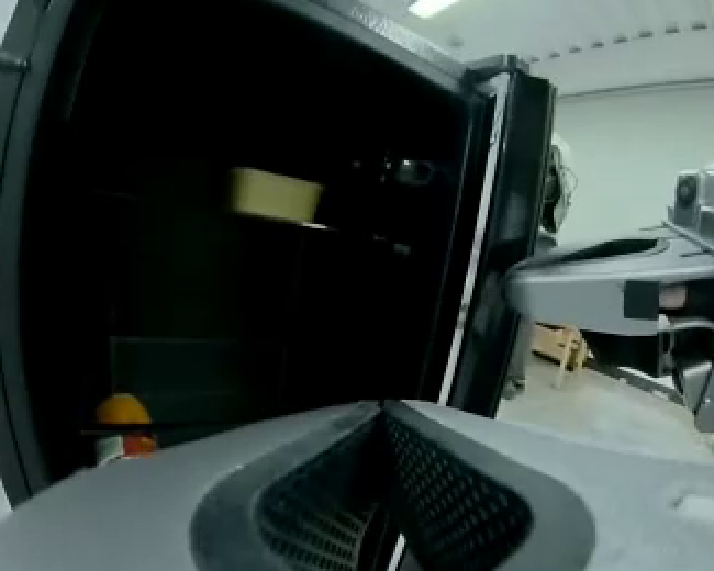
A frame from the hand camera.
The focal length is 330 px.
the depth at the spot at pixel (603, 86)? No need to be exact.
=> 2.3 m
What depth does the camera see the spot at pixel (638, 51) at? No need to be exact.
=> 1.9 m
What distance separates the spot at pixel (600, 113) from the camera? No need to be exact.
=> 2.5 m
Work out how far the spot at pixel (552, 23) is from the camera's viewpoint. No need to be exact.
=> 2.1 m
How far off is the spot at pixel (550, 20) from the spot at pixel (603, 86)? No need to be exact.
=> 0.8 m
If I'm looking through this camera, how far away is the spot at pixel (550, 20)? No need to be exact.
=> 2.1 m
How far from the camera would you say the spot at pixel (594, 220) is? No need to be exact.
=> 2.7 m
